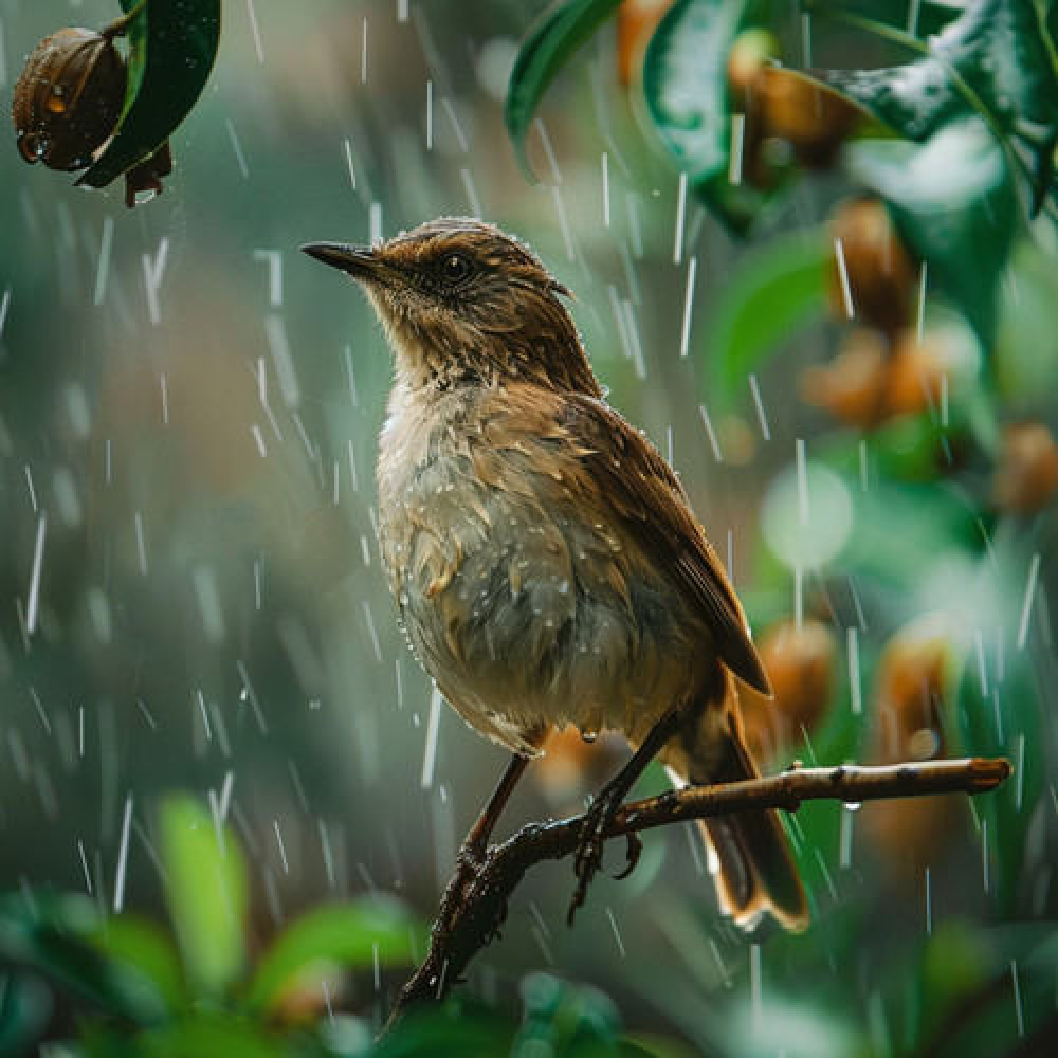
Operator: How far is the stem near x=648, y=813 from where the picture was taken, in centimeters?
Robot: 35.4
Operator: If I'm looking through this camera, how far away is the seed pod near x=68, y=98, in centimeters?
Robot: 32.3
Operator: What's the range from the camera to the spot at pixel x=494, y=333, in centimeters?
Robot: 40.5
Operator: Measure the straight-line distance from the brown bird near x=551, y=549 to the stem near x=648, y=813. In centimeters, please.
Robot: 5.6
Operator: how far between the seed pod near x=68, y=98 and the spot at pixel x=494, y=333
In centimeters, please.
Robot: 10.8
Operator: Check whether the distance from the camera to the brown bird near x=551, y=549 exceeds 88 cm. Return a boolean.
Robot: false
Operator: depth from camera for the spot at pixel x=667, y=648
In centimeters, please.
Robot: 39.3
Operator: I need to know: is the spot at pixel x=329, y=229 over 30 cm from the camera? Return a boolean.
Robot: true
